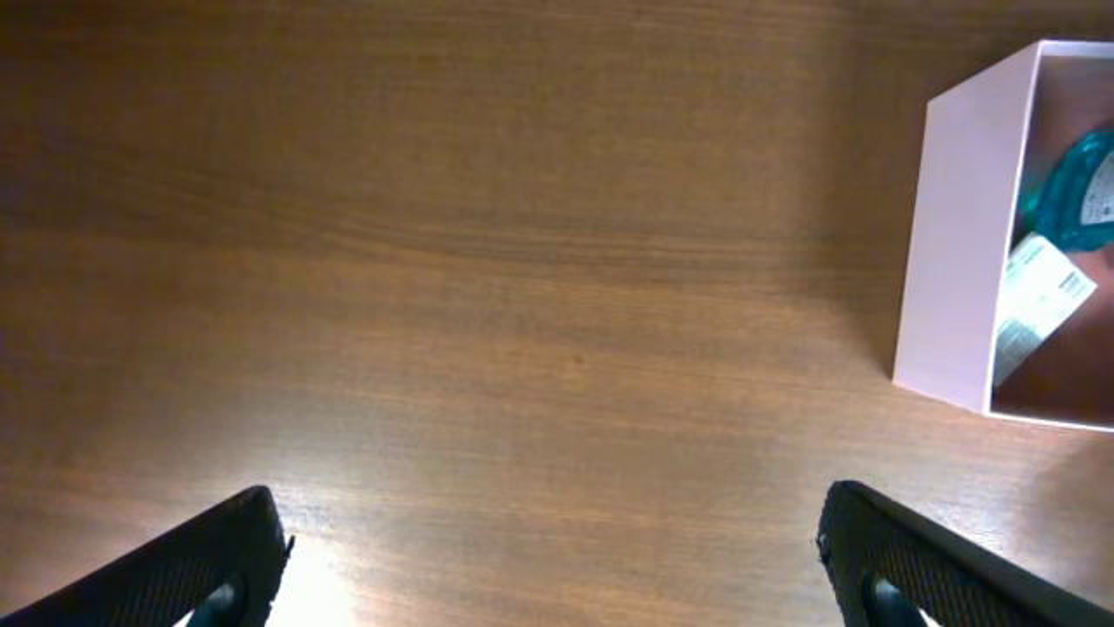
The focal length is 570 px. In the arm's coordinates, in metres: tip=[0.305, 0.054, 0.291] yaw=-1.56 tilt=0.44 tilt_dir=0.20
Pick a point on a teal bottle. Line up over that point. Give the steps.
Teal bottle: at (1069, 215)
Where the gripper would land: (595, 353)
Offset right in the image ≈ 0.287 m
Offset up in the image ≈ 0.091 m
Image right, in the arm's axes = (cos(yaw), sin(yaw)) = (cos(-1.56), sin(-1.56)) = (0.011, -1.000)
Image up, in the arm's axes = (-sin(yaw), cos(yaw)) = (1.000, 0.011)
Move = offset right · image right + offset up · image up = 0.287 · (0.011, -1.000) + 0.091 · (1.000, 0.011) = (0.094, -0.286) m
New position = tip + move = (0.305, 0.054) + (0.094, -0.286) = (0.399, -0.232) m
Distance to move = √(0.094² + (-0.286)²) = 0.301 m
Lined up before moving (within 0.02 m)? 0.301 ≥ 0.02, so no
